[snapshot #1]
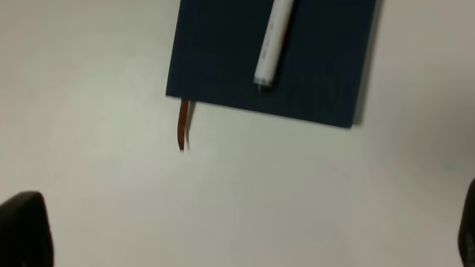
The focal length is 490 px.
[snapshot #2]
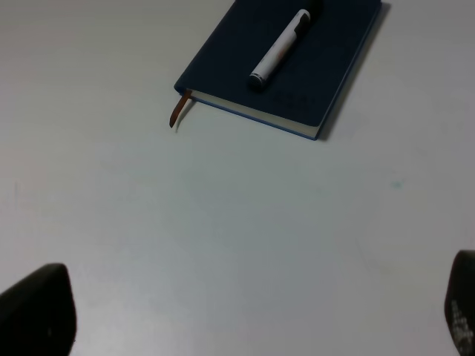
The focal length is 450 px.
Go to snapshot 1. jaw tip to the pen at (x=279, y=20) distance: 263 mm
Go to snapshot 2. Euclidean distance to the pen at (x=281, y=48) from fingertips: 353 mm
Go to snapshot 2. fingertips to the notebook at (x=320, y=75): 346 mm
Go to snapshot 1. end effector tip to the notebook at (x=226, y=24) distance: 282 mm
